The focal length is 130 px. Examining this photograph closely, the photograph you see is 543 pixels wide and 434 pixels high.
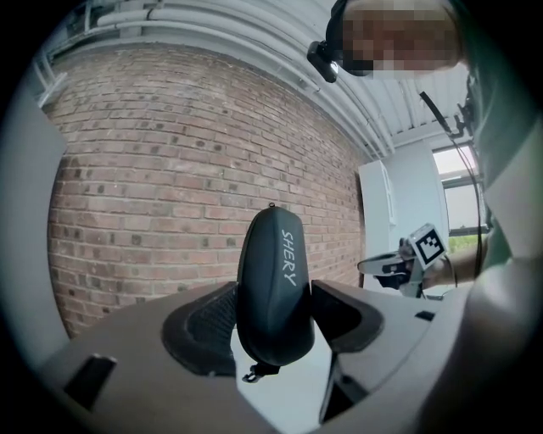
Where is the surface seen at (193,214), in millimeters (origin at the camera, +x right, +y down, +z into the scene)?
(-305, -14, 445)

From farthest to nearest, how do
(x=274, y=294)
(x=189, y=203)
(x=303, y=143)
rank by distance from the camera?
(x=303, y=143)
(x=189, y=203)
(x=274, y=294)

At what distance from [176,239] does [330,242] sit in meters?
0.93

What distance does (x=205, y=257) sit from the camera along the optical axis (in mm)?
454

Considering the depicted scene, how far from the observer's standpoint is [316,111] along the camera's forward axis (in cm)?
102.7

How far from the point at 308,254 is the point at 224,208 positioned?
556mm

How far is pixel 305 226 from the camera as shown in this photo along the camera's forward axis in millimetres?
763

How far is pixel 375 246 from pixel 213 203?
4.577ft

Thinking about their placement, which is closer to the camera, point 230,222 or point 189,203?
point 189,203

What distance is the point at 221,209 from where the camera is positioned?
506 millimetres

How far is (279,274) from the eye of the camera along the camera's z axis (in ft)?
0.33

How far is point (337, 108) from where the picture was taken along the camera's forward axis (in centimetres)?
110.1

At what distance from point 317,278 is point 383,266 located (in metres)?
0.66

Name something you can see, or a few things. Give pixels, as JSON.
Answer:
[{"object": "glasses case", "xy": [273, 292]}]

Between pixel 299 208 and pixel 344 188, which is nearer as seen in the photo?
pixel 299 208

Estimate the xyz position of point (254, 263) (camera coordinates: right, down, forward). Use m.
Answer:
(-0.017, 0.040, 0.108)

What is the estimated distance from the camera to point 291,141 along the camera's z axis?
30.10 inches

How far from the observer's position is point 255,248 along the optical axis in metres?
0.11
